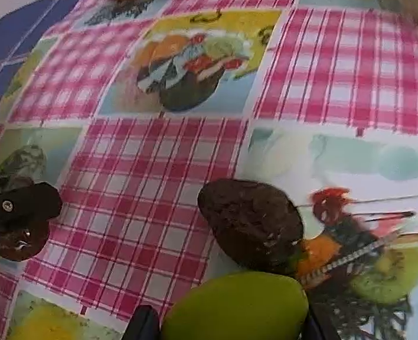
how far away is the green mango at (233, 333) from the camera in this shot 0.095 m
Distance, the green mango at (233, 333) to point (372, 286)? 0.077 m
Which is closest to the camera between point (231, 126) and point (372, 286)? Point (372, 286)
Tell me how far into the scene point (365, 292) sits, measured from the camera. 0.138 m
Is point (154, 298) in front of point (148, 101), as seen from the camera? Yes
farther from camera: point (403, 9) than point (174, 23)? No
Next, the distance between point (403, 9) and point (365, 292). 0.210 m
